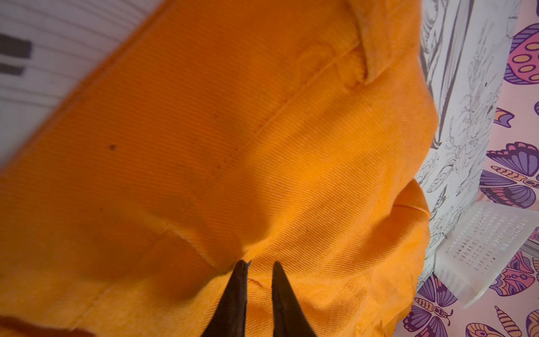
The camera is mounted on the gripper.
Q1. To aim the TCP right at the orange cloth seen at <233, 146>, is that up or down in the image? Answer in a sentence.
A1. Seen from the hand camera, aiming at the orange cloth seen at <233, 146> calls for a shift up.

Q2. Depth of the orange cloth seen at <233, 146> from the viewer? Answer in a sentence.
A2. The scene depth at the orange cloth seen at <233, 146> is 2.8in.

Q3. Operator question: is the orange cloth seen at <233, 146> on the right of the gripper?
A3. No

